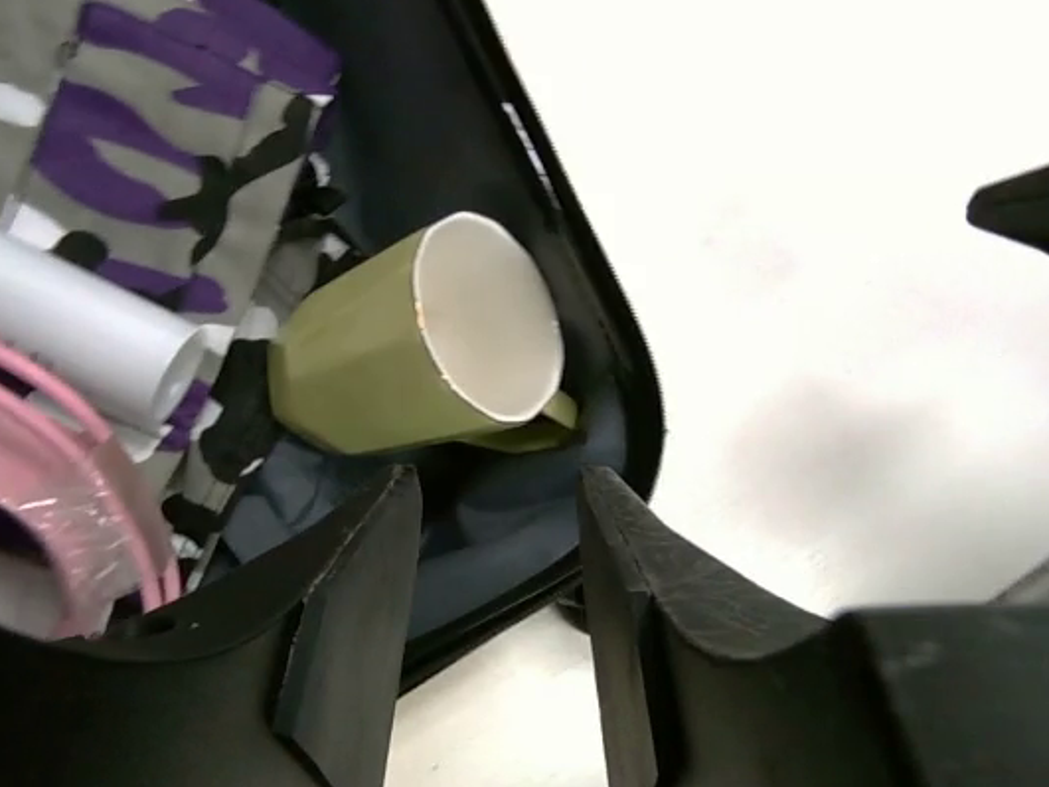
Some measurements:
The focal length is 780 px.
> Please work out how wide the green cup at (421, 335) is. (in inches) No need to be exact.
3 in.
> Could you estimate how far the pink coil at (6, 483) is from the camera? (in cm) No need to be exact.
21 cm.
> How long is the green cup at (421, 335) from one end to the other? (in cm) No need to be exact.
12 cm.
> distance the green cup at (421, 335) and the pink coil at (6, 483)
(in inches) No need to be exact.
5 in.
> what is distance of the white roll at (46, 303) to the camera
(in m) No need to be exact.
0.28 m.
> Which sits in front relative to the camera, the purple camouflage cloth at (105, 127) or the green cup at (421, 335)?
The green cup.
